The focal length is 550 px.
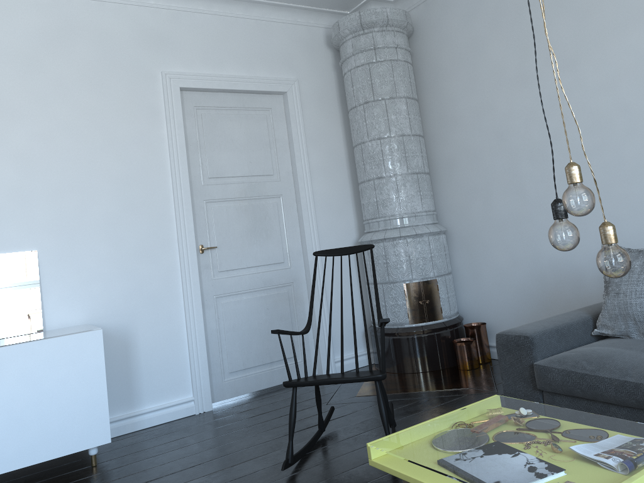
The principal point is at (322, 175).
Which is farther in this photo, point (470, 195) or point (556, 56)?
point (470, 195)

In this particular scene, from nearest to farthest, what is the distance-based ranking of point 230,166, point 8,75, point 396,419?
point 396,419 → point 8,75 → point 230,166

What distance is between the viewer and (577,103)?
361 cm

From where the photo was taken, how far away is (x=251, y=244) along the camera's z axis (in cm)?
435

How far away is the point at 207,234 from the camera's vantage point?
4178 millimetres

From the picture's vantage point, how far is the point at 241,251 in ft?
14.1

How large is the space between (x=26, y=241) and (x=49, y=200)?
291 mm

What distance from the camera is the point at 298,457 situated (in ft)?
8.90

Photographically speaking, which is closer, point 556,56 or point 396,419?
point 396,419

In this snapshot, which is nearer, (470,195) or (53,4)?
(53,4)

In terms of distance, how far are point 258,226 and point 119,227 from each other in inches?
42.4

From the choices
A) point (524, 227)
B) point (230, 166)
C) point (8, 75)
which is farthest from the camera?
point (230, 166)

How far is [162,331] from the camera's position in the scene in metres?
3.83

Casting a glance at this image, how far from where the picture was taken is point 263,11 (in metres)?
4.70

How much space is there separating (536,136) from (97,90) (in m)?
3.09

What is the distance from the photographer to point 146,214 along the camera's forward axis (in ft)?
12.8

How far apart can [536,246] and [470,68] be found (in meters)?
1.46

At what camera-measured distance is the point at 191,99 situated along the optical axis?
14.1 ft

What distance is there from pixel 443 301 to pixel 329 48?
2422 mm

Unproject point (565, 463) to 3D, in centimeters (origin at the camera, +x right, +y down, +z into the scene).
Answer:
(398, 472, 907)

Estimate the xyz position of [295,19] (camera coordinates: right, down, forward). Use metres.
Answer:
(-0.23, -1.37, 4.88)

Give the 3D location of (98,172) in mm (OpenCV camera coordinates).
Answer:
(-1531, -19, 3793)

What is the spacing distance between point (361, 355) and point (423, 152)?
176 centimetres
